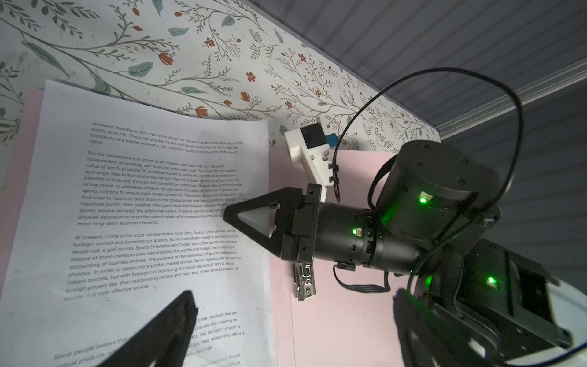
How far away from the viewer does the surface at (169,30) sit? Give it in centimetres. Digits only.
27.4
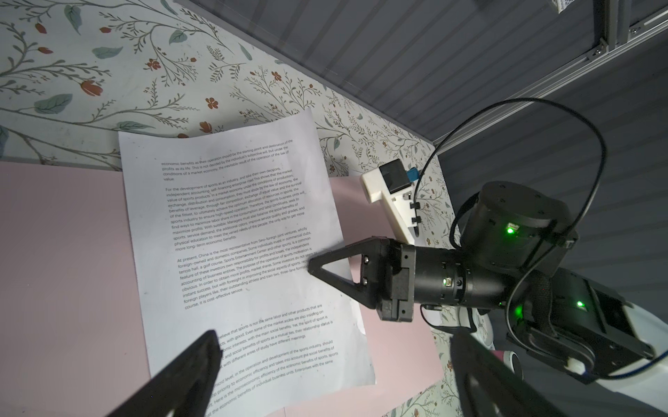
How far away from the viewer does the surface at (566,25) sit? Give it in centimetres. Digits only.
51.3
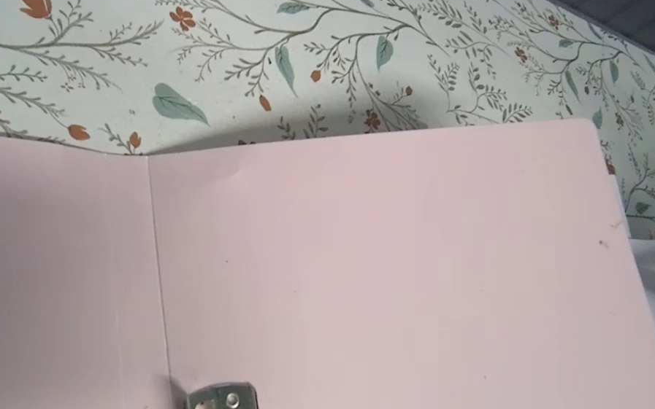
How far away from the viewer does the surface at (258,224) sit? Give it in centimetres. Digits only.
23.7
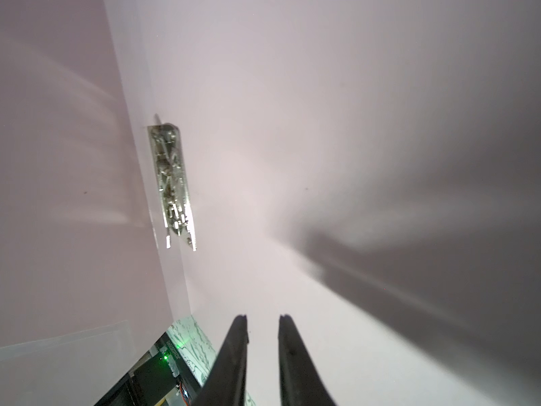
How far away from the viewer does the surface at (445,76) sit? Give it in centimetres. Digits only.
5.3
